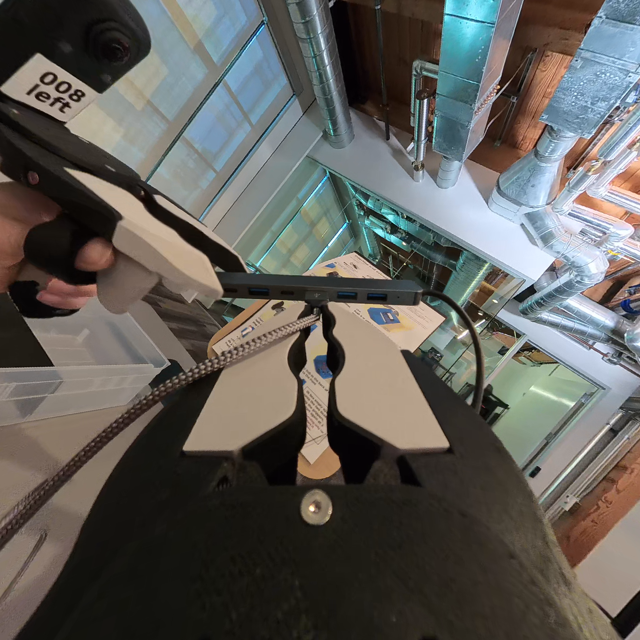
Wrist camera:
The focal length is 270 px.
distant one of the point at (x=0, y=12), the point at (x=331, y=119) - the point at (x=331, y=119)
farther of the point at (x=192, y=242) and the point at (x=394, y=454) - the point at (x=192, y=242)
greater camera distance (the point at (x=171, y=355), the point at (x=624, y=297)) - the point at (x=624, y=297)
